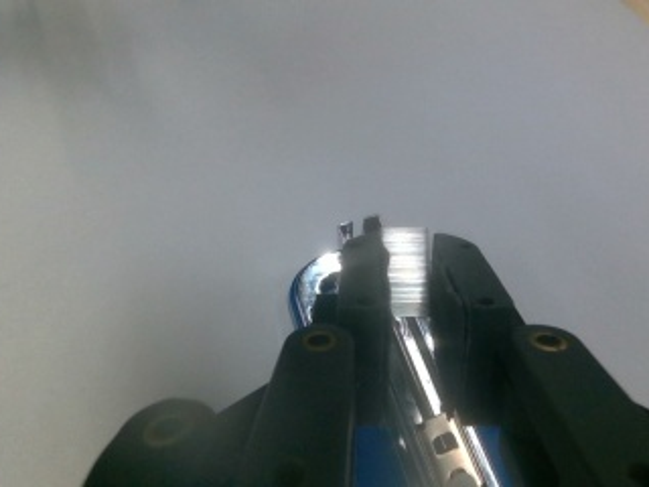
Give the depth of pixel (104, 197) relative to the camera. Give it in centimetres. The camera is 20.8 centimetres from pixel (104, 197).
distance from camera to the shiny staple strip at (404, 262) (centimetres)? About 9.5 centimetres.
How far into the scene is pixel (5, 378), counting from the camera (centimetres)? Maybe 16.9 centimetres.
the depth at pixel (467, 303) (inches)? 2.9 inches from the camera.
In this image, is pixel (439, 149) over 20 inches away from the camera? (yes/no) no
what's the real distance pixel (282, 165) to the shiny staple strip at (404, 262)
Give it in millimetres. The distance is about 130 millimetres.
